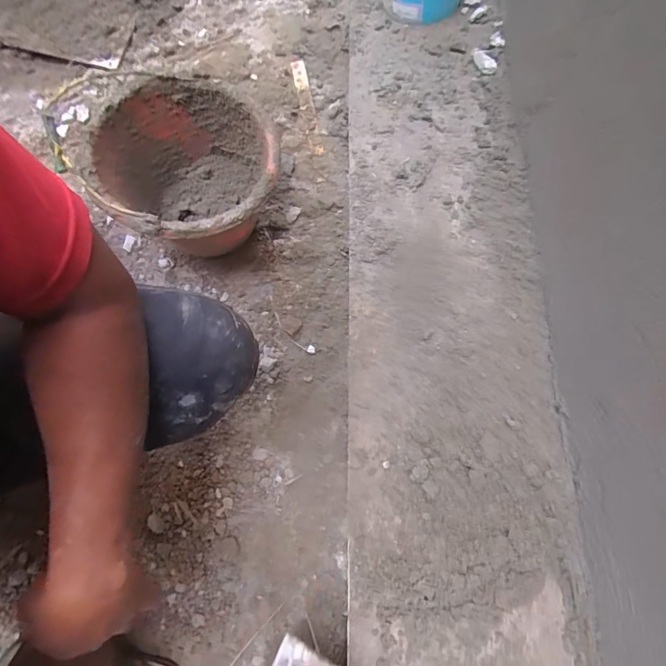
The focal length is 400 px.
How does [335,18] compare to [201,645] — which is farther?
[335,18]

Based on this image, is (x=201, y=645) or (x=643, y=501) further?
(x=201, y=645)

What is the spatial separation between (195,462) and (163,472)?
0.178 ft

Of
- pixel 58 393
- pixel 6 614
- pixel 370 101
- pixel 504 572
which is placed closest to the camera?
pixel 58 393

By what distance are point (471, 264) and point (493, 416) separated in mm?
254

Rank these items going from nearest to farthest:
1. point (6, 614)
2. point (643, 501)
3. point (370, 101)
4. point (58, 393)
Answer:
point (58, 393), point (643, 501), point (6, 614), point (370, 101)

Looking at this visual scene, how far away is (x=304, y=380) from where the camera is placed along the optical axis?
27.13 inches

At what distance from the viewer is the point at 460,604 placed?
0.509 meters

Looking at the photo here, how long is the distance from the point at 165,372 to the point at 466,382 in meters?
0.429

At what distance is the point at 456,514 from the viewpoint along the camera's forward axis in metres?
0.538

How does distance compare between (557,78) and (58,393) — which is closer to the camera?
(58,393)

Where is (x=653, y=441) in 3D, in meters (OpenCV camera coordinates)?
(0.337, 0.114, 0.418)

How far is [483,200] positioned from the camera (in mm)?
699

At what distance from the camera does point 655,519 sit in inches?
16.10

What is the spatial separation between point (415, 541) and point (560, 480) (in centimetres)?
21.6

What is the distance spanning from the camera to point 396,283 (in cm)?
66.9

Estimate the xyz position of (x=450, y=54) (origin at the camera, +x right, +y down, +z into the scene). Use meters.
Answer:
(0.241, -0.569, 0.813)

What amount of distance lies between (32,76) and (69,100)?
12.6 centimetres

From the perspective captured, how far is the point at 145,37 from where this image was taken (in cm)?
92.5

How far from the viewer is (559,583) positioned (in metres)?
0.520

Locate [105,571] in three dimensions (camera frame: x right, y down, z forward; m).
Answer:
(-0.176, 0.184, 0.308)

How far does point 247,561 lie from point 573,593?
0.464 meters

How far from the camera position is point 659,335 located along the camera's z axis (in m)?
0.416
